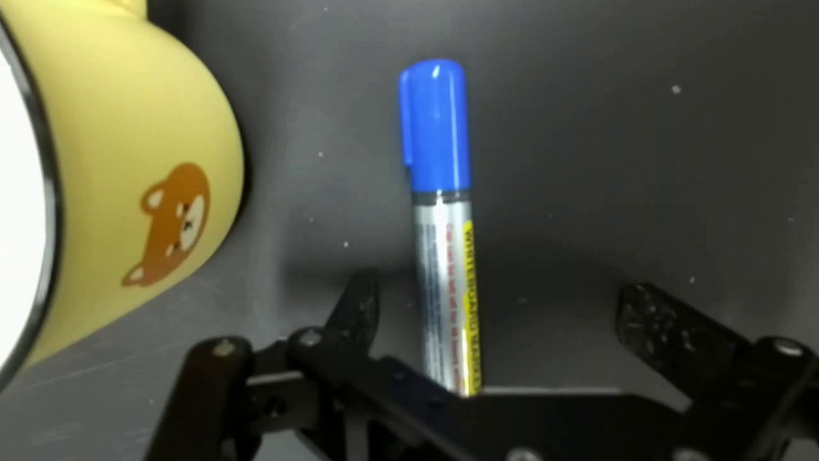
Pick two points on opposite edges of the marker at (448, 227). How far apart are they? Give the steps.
True size ≈ 1.7 cm
Opposite edges: (416, 229), (473, 226)
Size in pixels = √((473 - 416)² + (229 - 226)²) = 57 px
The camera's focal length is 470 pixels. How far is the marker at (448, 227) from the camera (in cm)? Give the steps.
Depth = focal length × true size / size in pixels = 470 × 1.7 / 57 = 14.0 cm
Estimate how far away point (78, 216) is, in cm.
7.3
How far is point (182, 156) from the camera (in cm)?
10.6
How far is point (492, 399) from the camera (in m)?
0.083
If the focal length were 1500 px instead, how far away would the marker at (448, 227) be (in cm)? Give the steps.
Depth = focal length × true size / size in pixels = 1500 × 1.7 / 57 = 44.7 cm
